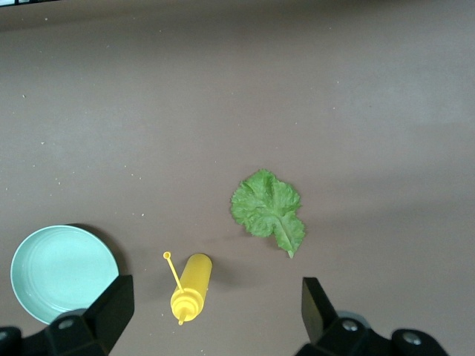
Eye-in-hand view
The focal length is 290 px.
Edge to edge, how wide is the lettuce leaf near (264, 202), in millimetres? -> 145 millimetres
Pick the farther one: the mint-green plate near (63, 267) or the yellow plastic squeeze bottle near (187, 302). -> the mint-green plate
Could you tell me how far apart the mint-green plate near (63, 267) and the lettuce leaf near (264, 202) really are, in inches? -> 15.8 inches
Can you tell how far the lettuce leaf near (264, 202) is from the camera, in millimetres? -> 520 millimetres
